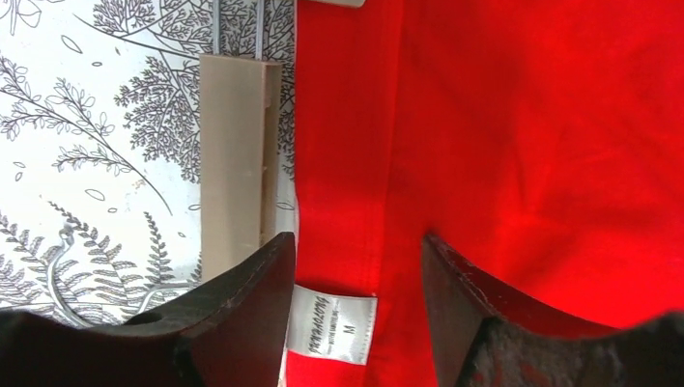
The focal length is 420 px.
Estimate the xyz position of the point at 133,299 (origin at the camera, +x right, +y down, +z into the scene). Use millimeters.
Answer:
(-95, 48, 194)

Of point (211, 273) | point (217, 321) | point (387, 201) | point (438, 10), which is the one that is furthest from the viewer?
point (211, 273)

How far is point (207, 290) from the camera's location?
0.308 ft

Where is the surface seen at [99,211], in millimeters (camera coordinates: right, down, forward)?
(-103, 8, 181)

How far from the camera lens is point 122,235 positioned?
0.184 metres

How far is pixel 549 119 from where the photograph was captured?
0.141 meters

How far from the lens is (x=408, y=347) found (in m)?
0.175

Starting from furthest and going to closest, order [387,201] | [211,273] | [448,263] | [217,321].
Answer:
[211,273], [387,201], [448,263], [217,321]

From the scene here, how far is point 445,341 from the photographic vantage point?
102mm

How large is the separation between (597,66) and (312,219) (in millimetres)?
112

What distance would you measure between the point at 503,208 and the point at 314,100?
3.14 inches

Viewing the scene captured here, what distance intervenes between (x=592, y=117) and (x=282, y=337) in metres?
0.125

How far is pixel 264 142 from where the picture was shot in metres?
0.151

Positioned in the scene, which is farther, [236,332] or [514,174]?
[514,174]

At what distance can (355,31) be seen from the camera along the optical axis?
13.9 centimetres

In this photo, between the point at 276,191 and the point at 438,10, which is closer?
the point at 438,10

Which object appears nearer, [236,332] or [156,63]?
[236,332]

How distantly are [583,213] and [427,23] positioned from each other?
0.291 ft

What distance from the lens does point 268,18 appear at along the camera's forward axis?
147 millimetres

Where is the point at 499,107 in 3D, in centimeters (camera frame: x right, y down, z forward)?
(5.4, -3.0, 14.1)

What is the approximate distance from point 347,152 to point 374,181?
0.048ft

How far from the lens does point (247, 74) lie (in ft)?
0.468

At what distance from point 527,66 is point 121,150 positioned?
15.6 cm
